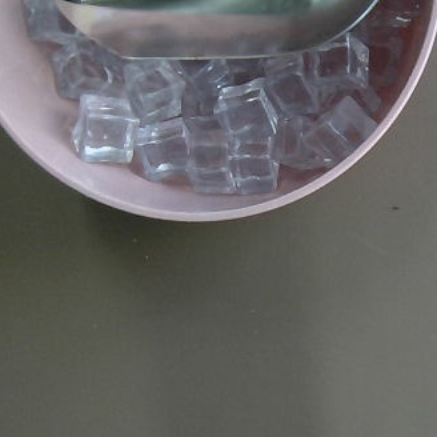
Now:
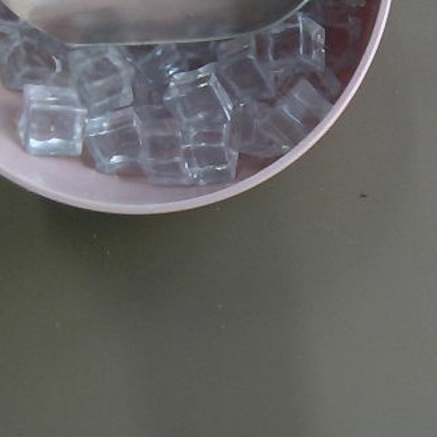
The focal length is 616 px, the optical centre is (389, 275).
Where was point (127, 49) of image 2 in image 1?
[180, 63]
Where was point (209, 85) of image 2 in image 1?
[259, 100]
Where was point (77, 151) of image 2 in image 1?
[128, 158]
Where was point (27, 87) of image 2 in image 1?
[83, 97]
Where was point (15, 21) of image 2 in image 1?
[72, 34]
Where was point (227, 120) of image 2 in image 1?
[272, 133]
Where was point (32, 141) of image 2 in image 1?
[87, 149]
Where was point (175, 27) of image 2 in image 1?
[228, 44]
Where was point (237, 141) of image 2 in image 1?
[281, 154]
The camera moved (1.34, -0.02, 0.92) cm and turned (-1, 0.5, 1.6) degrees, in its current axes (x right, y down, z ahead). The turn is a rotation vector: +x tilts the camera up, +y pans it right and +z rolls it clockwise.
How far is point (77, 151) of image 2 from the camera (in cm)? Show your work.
Same point in image 1: (128, 158)
Lens distortion: small
Corrected for the turn = (128, 158) rotated by (1, -0.5, -1.6) degrees = (117, 154)
Disparity in x = 117 - 77 = 40 px
Pixels from centre = 117 - 389 = -272 px
Depth = (focal length × move right - pixels from centre × move ahead) / disparity = (616 × 1.34 - (-272) × 0.92) / 40 = (825.44 - (-250.24)) / 40 = 1075.68 / 40 = 26.9 cm
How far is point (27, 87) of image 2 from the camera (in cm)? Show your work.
Same point in image 1: (83, 97)
Lens distortion: small
Corrected for the turn = (83, 97) rotated by (1, -0.5, -1.6) degrees = (70, 93)
Disparity in x = 70 - 27 = 43 px
Pixels from centre = 70 - 389 = -319 px
Depth = (focal length × move right - pixels from centre × move ahead) / disparity = (616 × 1.34 - (-319) × 0.92) / 43 = (825.44 - (-293.48)) / 43 = 1118.92 / 43 = 26.0 cm
